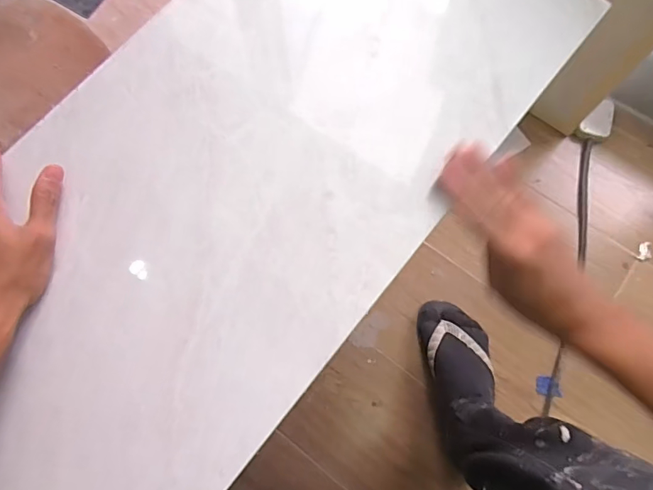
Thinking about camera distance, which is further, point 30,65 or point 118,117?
point 30,65

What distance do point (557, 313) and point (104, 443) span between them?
369 mm

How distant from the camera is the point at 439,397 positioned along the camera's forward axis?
27.68 inches

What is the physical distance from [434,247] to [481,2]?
43.7 cm

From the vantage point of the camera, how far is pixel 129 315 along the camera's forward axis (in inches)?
14.55

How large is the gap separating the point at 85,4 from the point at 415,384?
697mm

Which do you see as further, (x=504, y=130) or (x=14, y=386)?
(x=504, y=130)

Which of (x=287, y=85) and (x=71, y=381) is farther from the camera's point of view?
(x=287, y=85)

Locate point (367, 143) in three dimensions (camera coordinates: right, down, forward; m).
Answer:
(0.037, -0.090, 0.408)

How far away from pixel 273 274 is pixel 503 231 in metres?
0.189

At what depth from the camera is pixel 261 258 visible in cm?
38.0

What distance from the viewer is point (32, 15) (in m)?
0.513

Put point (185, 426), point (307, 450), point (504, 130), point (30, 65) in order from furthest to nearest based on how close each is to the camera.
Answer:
1. point (307, 450)
2. point (30, 65)
3. point (504, 130)
4. point (185, 426)

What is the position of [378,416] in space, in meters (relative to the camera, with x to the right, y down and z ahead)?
(0.084, 0.276, 0.747)

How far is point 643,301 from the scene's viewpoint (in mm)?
773

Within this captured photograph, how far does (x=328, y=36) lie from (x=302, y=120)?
9.3 cm

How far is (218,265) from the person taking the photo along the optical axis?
0.381 metres

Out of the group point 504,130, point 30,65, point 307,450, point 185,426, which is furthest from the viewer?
point 307,450

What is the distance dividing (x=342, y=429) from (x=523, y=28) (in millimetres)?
611

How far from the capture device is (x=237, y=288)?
37.5cm

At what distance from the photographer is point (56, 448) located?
34.8 centimetres

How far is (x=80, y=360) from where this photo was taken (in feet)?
1.185

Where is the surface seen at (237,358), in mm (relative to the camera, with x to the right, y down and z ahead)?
(-69, 88, 356)
